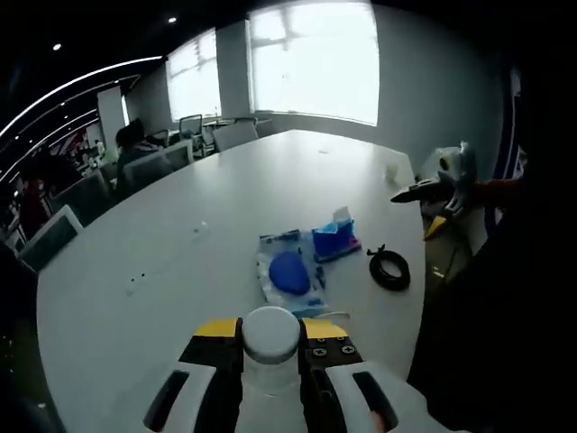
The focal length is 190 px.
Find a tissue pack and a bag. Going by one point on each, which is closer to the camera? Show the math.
Tissue pack: at (334, 238), depth: about 42.8 cm
Bag: at (270, 271), depth: about 38.6 cm
Depths: 38.6 < 42.8
Closer: bag
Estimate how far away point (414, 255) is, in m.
0.403
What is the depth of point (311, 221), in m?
0.525
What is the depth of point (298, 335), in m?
0.088
